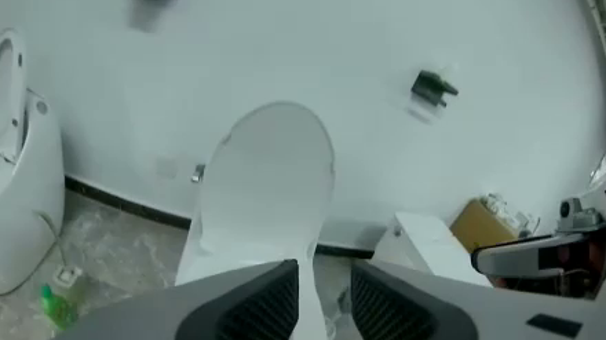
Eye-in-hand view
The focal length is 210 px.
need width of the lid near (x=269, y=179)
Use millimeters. The lid near (x=269, y=179): about 345 mm.
